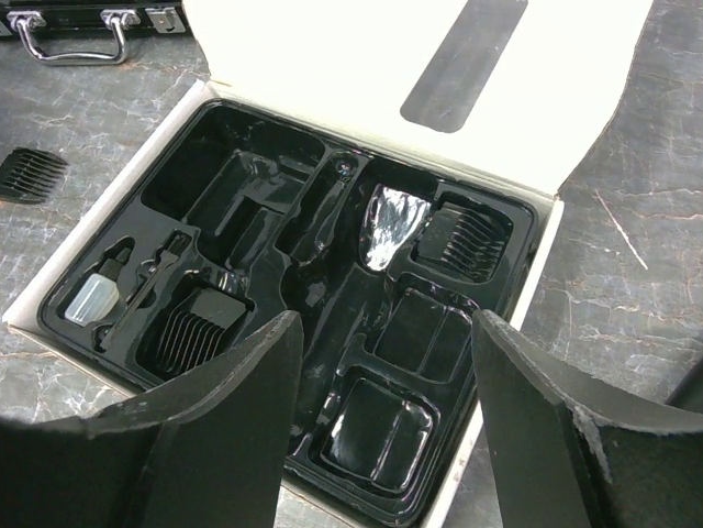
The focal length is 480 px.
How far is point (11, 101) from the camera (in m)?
0.44
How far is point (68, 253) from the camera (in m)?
0.29
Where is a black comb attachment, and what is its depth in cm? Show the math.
Position in the image: (29, 175)
Edge pixels: (14, 202), (40, 151)
Span in pixels = sqrt((40 - 14)^2 + (202 - 151)^2) = 57 px
Physical span ≈ 4.9 cm
Distance = focal length * physical span / span in pixels = 480 * 4.9 / 57 = 41.3 cm
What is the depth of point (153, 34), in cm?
45.5
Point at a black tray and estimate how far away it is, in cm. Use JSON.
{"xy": [258, 186], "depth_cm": 35.8}
